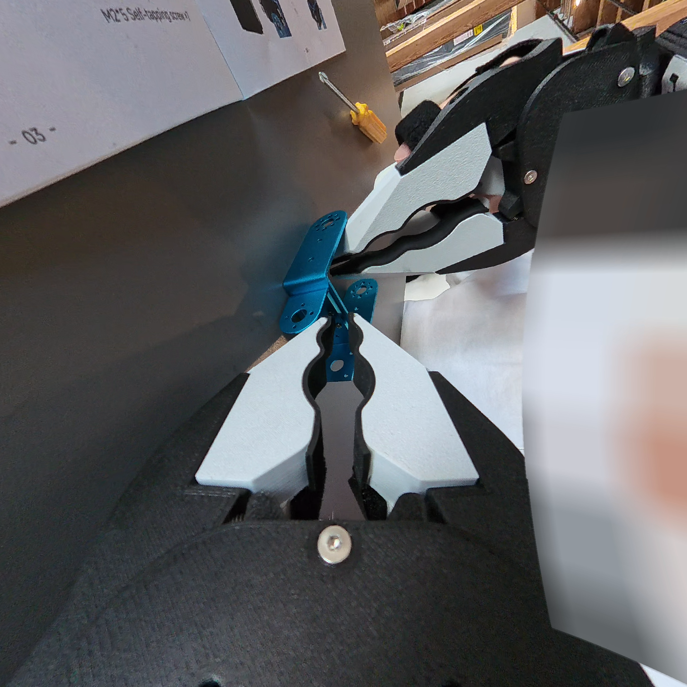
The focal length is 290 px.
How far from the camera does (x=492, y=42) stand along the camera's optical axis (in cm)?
419.1

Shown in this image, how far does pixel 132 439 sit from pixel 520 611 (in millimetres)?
93

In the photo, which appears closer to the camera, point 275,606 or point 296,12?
point 275,606

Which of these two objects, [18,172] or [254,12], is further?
[254,12]

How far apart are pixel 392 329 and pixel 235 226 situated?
21.1 centimetres

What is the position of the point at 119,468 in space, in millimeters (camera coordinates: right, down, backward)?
(-59, 33, -76)

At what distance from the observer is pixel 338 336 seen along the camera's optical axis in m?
0.162

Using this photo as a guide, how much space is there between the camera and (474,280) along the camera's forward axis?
1.104ft

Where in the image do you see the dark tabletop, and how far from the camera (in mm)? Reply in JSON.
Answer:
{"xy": [148, 260], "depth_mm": 88}

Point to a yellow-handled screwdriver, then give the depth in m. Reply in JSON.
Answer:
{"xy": [366, 122], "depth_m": 0.266}

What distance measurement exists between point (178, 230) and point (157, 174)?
0.018 meters

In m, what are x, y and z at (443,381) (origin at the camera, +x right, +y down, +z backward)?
(0.032, 0.012, -0.091)

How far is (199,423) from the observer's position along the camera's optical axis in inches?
3.07

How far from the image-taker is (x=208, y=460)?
0.068 meters

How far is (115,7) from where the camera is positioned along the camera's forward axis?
0.076m

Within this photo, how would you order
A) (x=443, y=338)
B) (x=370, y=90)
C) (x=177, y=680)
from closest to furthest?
(x=177, y=680)
(x=443, y=338)
(x=370, y=90)

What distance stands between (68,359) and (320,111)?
8.86 inches

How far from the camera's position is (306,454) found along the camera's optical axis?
70 mm

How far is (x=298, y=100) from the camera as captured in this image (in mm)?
180
